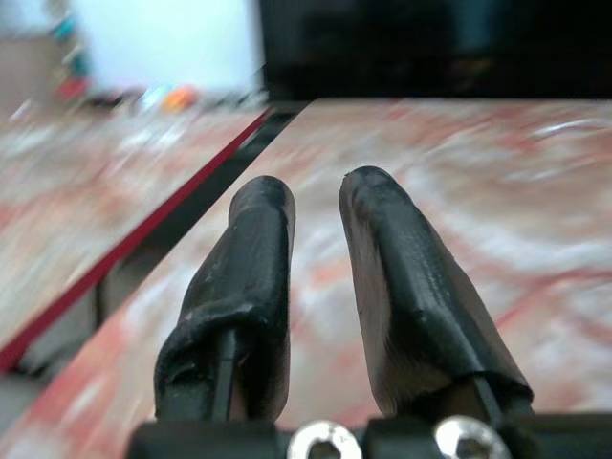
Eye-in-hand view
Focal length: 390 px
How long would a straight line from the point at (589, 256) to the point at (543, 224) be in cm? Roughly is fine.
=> 5cm
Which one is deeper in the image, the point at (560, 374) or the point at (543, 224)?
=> the point at (543, 224)
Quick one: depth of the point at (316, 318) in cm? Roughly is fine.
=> 26cm
